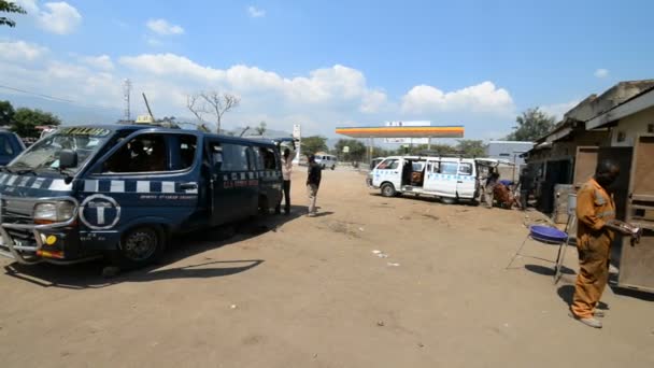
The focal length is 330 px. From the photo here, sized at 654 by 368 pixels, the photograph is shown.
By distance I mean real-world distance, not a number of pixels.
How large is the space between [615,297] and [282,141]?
25.3ft

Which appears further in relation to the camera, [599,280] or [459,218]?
[459,218]

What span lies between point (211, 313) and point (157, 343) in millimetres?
618

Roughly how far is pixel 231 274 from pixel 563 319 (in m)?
4.02

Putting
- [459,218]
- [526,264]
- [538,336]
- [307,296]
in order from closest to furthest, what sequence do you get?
[538,336]
[307,296]
[526,264]
[459,218]

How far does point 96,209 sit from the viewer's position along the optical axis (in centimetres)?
399

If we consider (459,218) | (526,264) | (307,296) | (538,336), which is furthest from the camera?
(459,218)

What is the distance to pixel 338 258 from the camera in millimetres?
5523

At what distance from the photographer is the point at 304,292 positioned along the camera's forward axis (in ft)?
13.4

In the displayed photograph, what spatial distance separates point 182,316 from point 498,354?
2.98 m

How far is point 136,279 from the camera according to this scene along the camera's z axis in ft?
13.8

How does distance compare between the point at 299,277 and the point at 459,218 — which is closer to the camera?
the point at 299,277

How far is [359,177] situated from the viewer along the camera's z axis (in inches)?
1144

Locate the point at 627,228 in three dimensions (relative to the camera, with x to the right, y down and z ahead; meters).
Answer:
(3.31, 0.49, 3.65)

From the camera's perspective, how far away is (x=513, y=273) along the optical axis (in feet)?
17.0

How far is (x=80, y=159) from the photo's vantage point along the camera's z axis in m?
4.16

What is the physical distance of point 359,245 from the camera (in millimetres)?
6434

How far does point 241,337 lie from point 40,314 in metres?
2.04

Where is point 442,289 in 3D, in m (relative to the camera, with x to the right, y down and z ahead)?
(1.52, 1.39, 4.36)

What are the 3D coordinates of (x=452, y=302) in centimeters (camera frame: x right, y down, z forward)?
(150, 142, 397)

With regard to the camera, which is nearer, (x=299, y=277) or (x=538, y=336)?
(x=538, y=336)

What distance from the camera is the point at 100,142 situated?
167 inches

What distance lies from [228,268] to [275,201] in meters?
3.74
